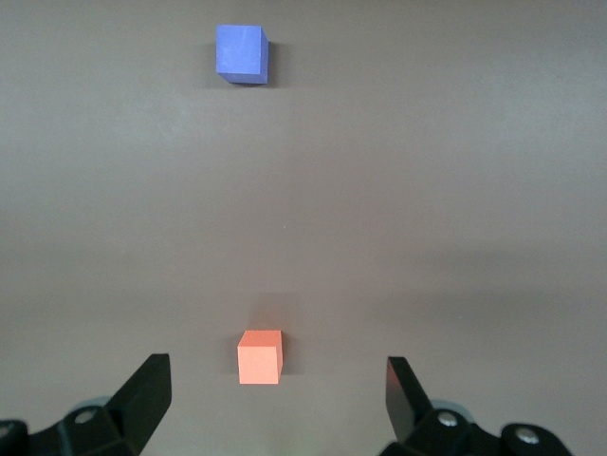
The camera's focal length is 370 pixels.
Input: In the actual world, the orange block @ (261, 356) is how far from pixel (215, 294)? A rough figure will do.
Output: Approximately 13 cm.
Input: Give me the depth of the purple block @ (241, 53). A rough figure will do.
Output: Approximately 48 cm.
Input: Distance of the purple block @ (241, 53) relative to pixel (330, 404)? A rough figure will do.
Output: Approximately 57 cm.
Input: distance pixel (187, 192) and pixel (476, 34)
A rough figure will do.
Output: Approximately 49 cm.
